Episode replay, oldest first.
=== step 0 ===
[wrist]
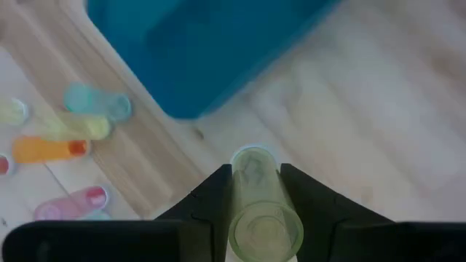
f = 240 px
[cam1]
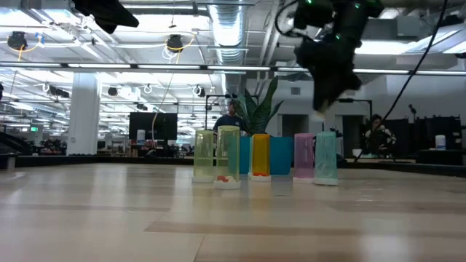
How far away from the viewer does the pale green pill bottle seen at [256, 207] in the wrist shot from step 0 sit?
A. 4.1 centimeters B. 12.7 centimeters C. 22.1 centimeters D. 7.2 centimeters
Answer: D. 7.2 centimeters
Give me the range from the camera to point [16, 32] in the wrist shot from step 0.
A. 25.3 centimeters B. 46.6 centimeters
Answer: A. 25.3 centimeters
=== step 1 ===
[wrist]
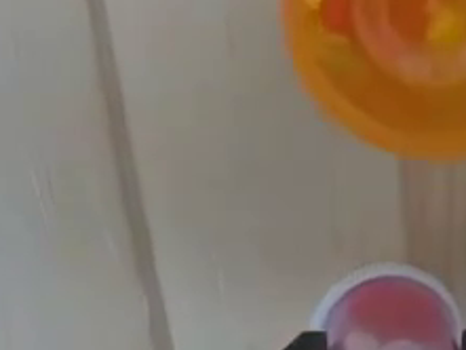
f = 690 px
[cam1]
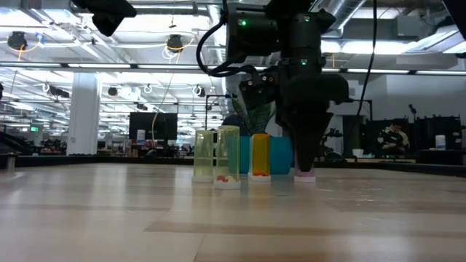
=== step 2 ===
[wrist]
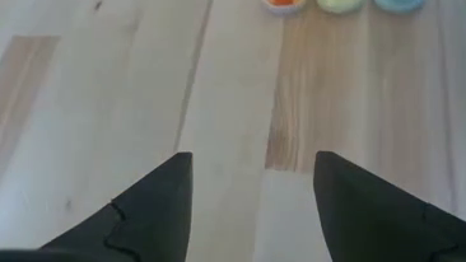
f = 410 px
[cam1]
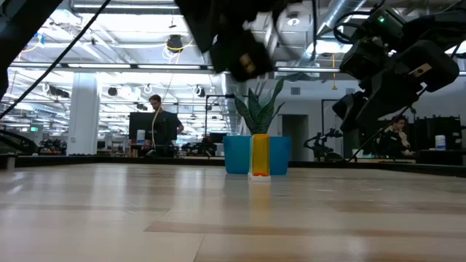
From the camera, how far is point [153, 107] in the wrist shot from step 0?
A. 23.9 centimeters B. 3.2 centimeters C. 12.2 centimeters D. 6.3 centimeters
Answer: A. 23.9 centimeters
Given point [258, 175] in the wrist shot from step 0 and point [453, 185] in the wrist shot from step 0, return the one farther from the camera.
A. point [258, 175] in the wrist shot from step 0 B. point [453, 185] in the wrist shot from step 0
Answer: B. point [453, 185] in the wrist shot from step 0
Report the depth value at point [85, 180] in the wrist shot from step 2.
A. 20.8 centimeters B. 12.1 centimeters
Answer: A. 20.8 centimeters
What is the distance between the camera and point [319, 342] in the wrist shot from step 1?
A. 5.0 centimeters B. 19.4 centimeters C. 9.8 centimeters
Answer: C. 9.8 centimeters
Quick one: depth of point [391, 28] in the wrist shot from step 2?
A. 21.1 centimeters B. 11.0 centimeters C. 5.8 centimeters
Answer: A. 21.1 centimeters
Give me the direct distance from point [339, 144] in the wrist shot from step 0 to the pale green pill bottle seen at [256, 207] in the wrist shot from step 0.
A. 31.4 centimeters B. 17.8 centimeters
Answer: B. 17.8 centimeters
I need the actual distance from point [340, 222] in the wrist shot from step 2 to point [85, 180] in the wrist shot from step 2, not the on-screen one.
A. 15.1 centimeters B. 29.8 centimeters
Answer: A. 15.1 centimeters
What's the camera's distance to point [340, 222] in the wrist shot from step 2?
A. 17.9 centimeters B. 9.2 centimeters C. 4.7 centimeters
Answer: B. 9.2 centimeters
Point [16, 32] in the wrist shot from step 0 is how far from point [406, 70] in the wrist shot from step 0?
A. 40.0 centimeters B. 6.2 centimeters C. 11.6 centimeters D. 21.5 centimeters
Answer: A. 40.0 centimeters
